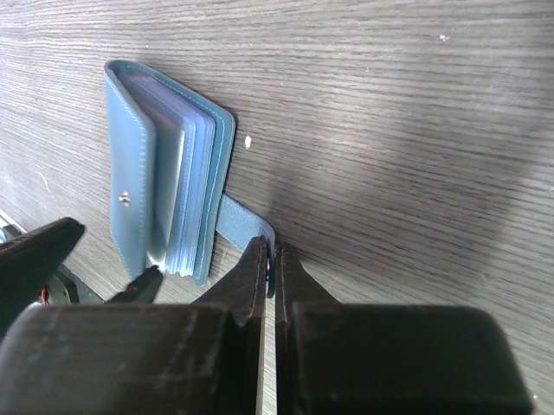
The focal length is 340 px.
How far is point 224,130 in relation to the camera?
0.475 feet

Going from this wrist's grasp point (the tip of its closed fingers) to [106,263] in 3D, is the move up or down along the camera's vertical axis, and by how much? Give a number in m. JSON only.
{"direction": "down", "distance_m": 0.030}

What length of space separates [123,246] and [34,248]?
0.141ft

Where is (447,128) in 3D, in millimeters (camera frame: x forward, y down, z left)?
(96, -23, -48)

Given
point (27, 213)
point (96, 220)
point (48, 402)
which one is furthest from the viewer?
point (27, 213)

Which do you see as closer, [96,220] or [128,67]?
[128,67]

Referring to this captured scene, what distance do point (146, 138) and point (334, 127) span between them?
76 mm

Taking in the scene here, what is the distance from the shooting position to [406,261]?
4.59 inches

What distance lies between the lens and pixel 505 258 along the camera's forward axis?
9.7 centimetres

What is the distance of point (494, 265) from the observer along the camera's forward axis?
0.326ft

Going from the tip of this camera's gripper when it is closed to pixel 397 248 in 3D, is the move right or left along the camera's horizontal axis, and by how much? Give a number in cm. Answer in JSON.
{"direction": "right", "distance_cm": 4.4}

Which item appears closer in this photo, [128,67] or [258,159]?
[258,159]

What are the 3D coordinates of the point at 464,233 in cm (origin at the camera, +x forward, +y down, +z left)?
(10.2, 0.8, -5.6)

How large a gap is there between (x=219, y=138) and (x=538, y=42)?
111 mm

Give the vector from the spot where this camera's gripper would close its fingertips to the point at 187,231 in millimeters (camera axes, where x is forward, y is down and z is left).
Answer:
(18, -6, 42)

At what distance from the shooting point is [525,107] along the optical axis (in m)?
0.084

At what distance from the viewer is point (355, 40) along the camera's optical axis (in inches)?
4.12

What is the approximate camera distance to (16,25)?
257 millimetres

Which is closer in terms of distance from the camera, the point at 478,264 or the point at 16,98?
the point at 478,264

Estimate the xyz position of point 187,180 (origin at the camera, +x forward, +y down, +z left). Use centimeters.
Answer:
(15.3, -1.2, 4.1)

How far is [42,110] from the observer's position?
0.908 ft

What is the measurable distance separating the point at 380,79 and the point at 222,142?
72 millimetres

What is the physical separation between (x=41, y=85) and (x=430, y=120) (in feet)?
0.960

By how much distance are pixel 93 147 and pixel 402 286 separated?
0.223 m

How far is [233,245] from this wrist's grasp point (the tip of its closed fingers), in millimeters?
32

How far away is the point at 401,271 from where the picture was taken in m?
0.119

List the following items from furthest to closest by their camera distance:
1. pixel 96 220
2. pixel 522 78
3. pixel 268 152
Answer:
pixel 96 220 → pixel 268 152 → pixel 522 78
